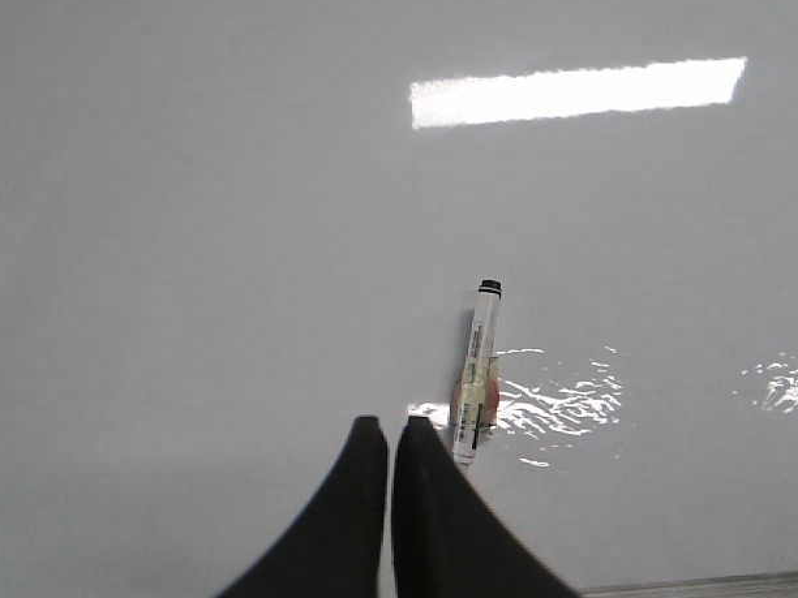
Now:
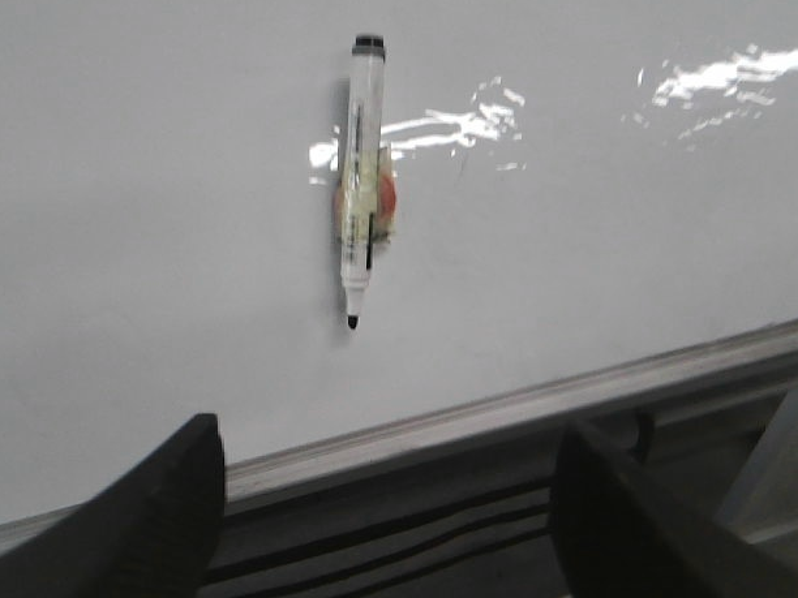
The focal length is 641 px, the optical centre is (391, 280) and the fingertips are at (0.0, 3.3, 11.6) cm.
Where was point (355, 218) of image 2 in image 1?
[467, 406]
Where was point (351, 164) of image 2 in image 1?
[469, 365]
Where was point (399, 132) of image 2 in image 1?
[510, 357]
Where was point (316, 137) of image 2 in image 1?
[444, 348]
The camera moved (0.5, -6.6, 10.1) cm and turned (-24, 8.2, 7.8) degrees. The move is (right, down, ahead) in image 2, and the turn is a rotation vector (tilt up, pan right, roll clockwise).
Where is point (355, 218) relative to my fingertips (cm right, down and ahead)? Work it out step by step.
Same point in image 1: (467, 406)
Lens distortion: small
Without the rotation = (467, 406) rotated by (24, -8.2, -7.8) degrees = (372, 129)
Disparity in y = 129 − 218 = -89 px
Pixels from centre = 129 − 280 = -151 px
Depth = (focal length × move down − pixels from centre × move ahead) ÷ disparity = (641 × (-6.6) − (-151) × 10.1) ÷ (-89) = (-4230.6 − (-1525.1)) ÷ (-89) = -2705.5 ÷ (-89) = 30.4 cm
Right of the camera = (x − centre x) × depth ÷ focal length = (355 − 391) × 30.4 ÷ 641 = -1.7 cm
Down from the camera = (y − centre y) × depth ÷ focal length = (218 − 280) × 30.4 ÷ 641 = -2.9 cm
From the fingertips = (right, down, depth) − fingertips = (-1.7, -2.9, 30.4) − (0.0, 3.3, 11.6) = (-1.7, -6.2, 18.8) cm
Between the fingers? no
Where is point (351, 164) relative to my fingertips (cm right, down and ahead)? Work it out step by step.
Same point in image 1: (469, 365)
Lens distortion: small
Without the rotation = (469, 365) rotated by (24, -8.2, -7.8) degrees = (369, 86)
Disparity in y = 86 − 164 = -78 px
Pixels from centre = 86 − 280 = -194 px
Depth = (focal length × move down − pixels from centre × move ahead) ÷ disparity = (641 × (-6.6) − (-194) × 10.1) ÷ (-78) = (-4230.6 − (-1959.4)) ÷ (-78) = -2271.2 ÷ (-78) = 29.1 cm
Right of the camera = (x − centre x) × depth ÷ focal length = (351 − 391) × 29.1 ÷ 641 = -1.8 cm
Down from the camera = (y − centre y) × depth ÷ focal length = (164 − 280) × 29.1 ÷ 641 = -5.3 cm
From the fingertips = (right, down, depth) − fingertips = (-1.8, -5.3, 29.1) − (0.0, 3.3, 11.6) = (-1.8, -8.6, 17.5) cm
Between the fingers? no
